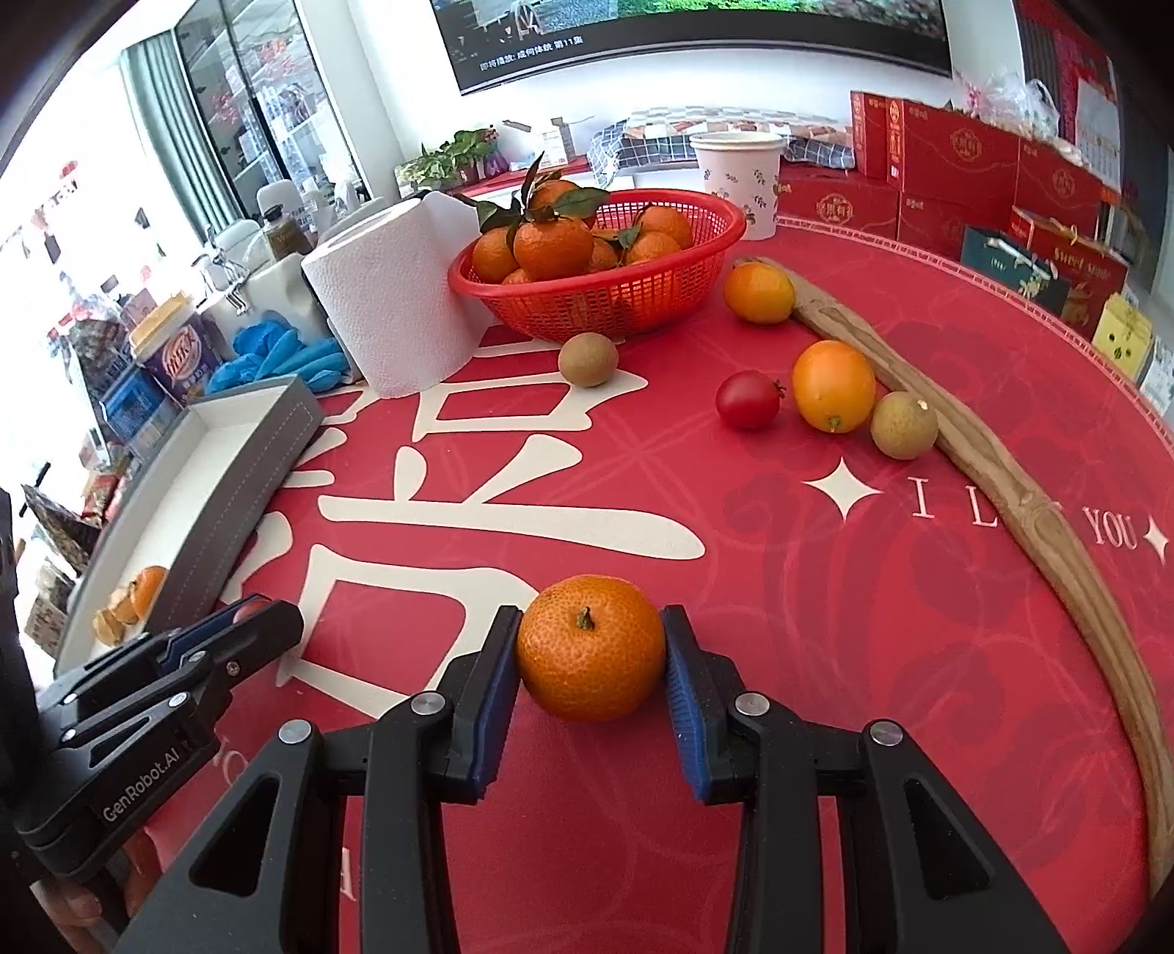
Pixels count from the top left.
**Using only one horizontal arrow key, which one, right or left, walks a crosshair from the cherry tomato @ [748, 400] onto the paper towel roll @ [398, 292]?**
Left.

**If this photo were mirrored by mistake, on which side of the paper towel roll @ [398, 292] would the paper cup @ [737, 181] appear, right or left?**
Left.

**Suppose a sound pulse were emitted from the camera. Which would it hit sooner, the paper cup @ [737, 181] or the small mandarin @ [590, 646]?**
The small mandarin.

